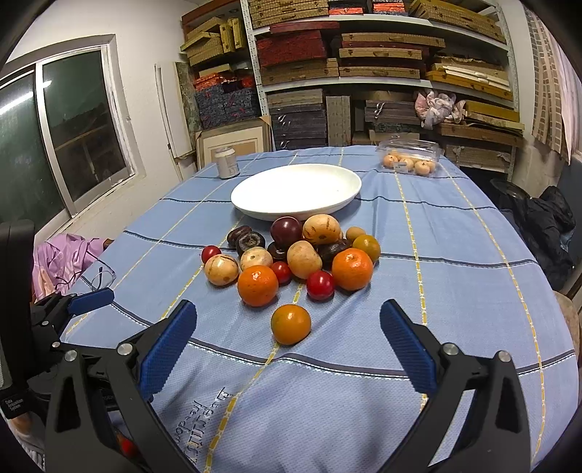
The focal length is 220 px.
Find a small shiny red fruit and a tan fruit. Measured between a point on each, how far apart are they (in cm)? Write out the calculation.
Small shiny red fruit: pixel (320, 283), depth ≈ 23.5 cm
Tan fruit: pixel (304, 261), depth ≈ 25.3 cm
Gap in the image plane ≈ 2.7 cm
Depth gap = 25.3 - 23.5 = 1.8 cm
Straight-line distance = √(gap in the image plane² + depth gap²) = √(2.7² + 1.8²) = 3.2 cm
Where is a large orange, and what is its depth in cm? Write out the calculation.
Pixel: (352, 266)
Edges: (350, 290), (354, 248)
Apparent span = √((354 - 350)² + (290 - 248)²) = 42 px
Physical span ≈ 4.7 cm
Depth = focal length × physical span / apparent span = 220 × 4.7 / 42 = 24.6 cm
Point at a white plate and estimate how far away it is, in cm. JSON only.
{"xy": [300, 191], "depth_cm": 47.5}
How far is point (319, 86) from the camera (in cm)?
124.9
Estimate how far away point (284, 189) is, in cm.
49.3
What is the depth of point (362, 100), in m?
1.235
